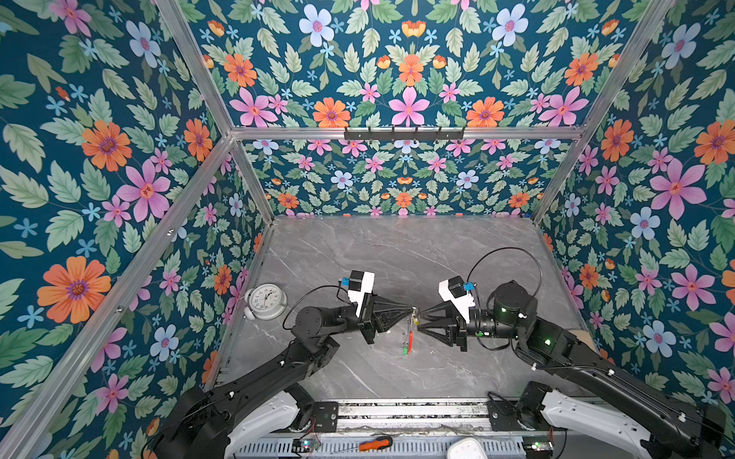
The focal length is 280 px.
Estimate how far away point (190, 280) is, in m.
0.807
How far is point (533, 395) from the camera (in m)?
0.668
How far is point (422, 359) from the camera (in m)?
0.859
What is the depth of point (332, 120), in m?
0.929
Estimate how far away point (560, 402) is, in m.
0.619
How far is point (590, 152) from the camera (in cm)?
95.2
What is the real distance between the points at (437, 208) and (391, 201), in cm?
20.7
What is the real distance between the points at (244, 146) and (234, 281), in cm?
49.0
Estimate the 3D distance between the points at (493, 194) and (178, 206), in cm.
108.9
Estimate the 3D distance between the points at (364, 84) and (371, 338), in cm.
72.5
